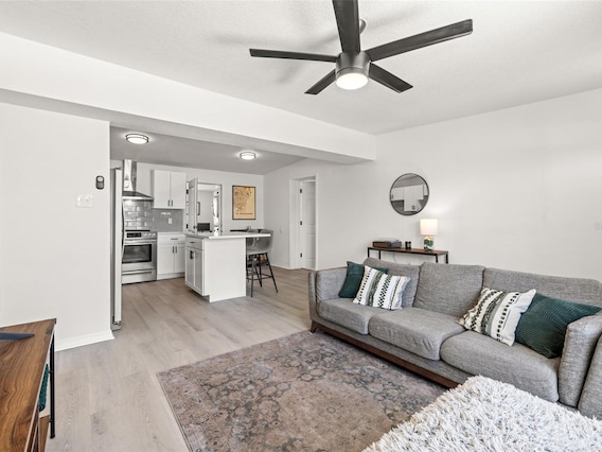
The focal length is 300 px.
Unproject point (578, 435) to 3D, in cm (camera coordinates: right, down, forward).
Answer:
(98, 74, 107)

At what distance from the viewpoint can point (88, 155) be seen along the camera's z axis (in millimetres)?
2729

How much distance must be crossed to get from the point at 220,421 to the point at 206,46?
2.63 meters

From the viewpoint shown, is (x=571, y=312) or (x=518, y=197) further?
(x=518, y=197)

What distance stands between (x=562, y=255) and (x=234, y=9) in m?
3.98

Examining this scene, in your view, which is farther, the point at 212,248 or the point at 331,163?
the point at 331,163

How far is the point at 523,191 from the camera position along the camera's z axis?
3553 millimetres

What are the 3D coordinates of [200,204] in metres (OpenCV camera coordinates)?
(-2.64, -0.57, 7.69)

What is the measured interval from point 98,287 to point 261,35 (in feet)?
8.79

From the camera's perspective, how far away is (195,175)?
270 inches

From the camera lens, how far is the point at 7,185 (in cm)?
240

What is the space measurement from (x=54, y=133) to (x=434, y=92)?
371 centimetres

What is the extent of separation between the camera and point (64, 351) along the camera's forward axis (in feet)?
8.49

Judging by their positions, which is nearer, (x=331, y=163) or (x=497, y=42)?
(x=497, y=42)

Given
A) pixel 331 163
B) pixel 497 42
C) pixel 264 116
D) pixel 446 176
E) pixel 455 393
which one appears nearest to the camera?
pixel 455 393

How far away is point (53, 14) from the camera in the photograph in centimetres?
190

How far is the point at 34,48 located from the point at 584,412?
4.21 metres

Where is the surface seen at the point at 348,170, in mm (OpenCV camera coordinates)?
(867, -1032, 5509)

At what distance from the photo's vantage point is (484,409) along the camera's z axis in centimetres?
119

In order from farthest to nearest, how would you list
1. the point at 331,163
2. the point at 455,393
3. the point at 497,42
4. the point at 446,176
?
the point at 331,163 → the point at 446,176 → the point at 497,42 → the point at 455,393

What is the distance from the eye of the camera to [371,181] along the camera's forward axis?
16.7 feet

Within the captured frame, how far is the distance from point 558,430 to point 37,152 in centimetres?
377

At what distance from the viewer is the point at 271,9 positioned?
6.14 feet
